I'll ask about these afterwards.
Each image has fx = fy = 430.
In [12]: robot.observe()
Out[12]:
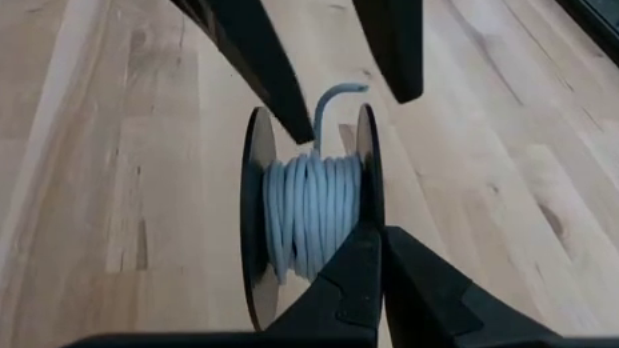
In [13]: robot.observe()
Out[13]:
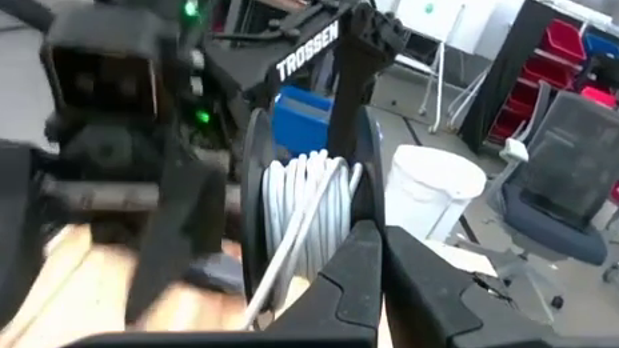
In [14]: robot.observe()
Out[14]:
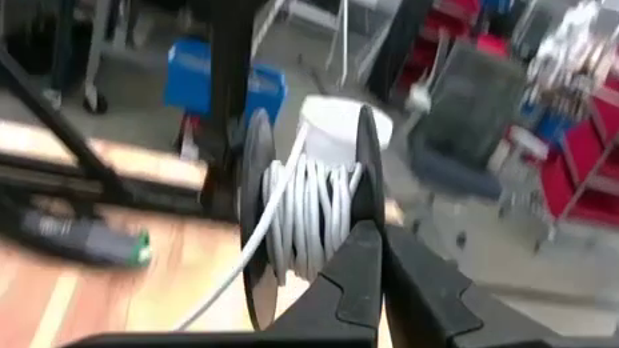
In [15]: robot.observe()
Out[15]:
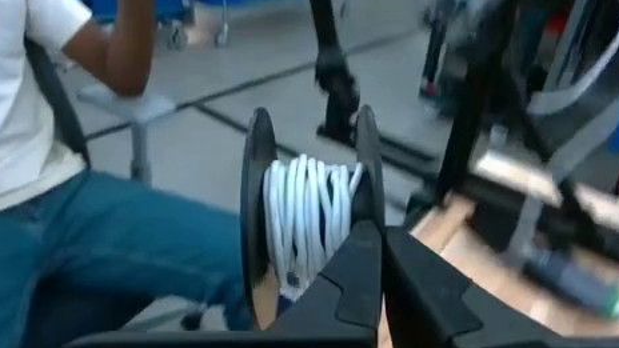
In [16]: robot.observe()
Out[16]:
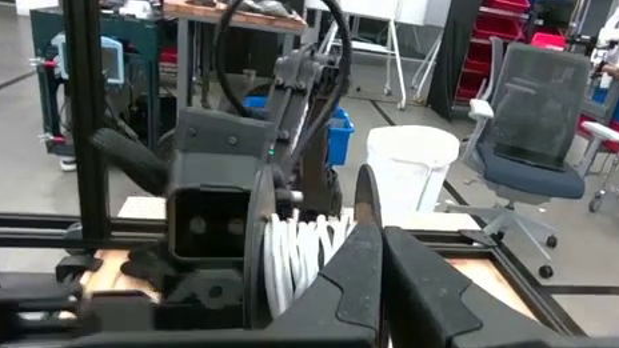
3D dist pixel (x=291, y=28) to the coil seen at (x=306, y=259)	238.9 centimeters
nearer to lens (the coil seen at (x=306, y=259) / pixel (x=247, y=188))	The coil seen at (x=306, y=259)
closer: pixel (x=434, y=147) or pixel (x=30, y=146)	Pixel (x=434, y=147)
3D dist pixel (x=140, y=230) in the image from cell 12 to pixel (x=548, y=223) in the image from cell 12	25.2 centimeters
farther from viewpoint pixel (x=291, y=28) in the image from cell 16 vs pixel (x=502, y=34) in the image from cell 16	Pixel (x=502, y=34) in the image from cell 16
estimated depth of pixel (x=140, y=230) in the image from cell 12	21.9 centimeters
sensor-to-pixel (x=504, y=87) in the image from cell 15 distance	58.3 centimeters
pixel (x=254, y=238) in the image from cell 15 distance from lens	11.4 centimeters
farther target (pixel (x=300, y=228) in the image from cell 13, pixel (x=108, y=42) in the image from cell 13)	Pixel (x=108, y=42) in the image from cell 13
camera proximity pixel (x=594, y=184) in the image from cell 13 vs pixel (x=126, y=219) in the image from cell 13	Pixel (x=126, y=219) in the image from cell 13
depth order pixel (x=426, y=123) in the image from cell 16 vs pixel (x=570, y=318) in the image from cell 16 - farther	Pixel (x=426, y=123) in the image from cell 16
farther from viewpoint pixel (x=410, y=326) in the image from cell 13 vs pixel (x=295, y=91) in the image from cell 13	Pixel (x=295, y=91) in the image from cell 13
